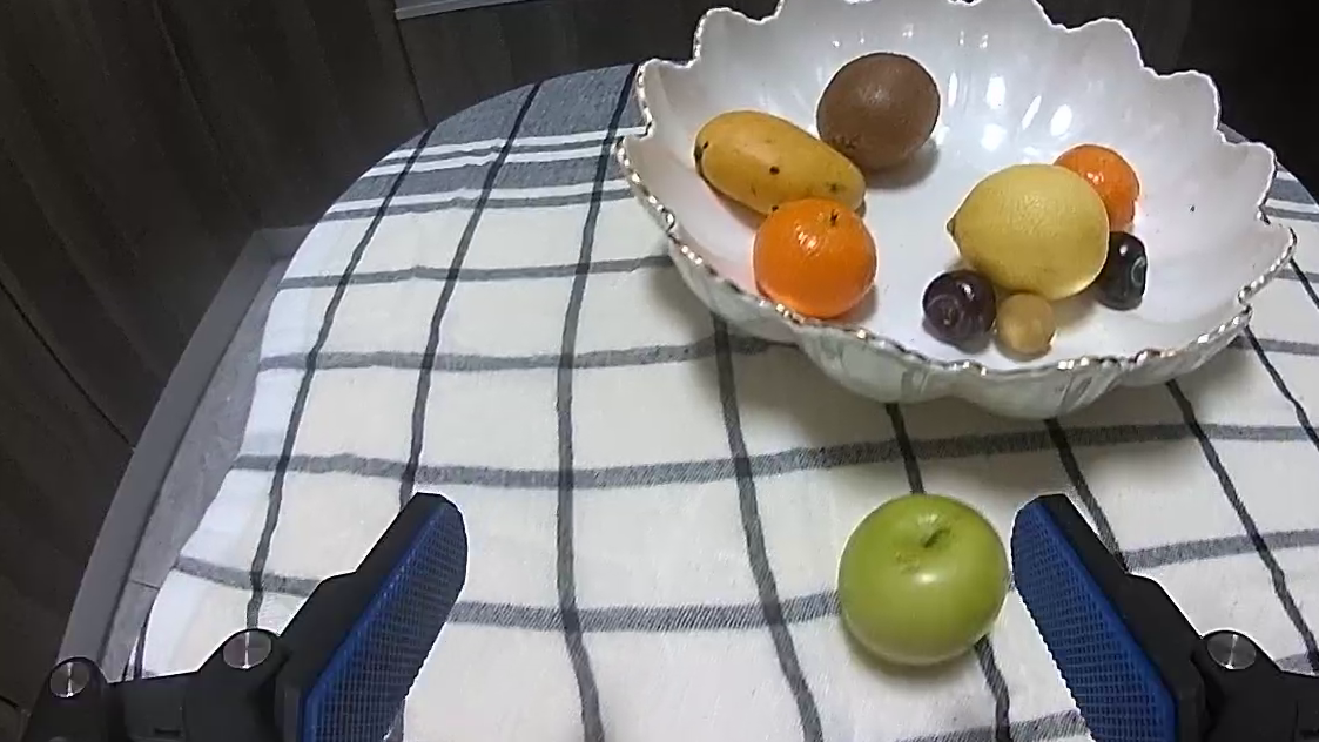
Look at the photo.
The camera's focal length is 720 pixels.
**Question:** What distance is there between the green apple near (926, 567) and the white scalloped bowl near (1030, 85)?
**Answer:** 29.1 cm

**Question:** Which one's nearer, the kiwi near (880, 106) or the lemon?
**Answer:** the lemon

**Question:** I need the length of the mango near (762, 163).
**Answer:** 7.5 cm

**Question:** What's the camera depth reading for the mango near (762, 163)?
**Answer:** 29.6 cm

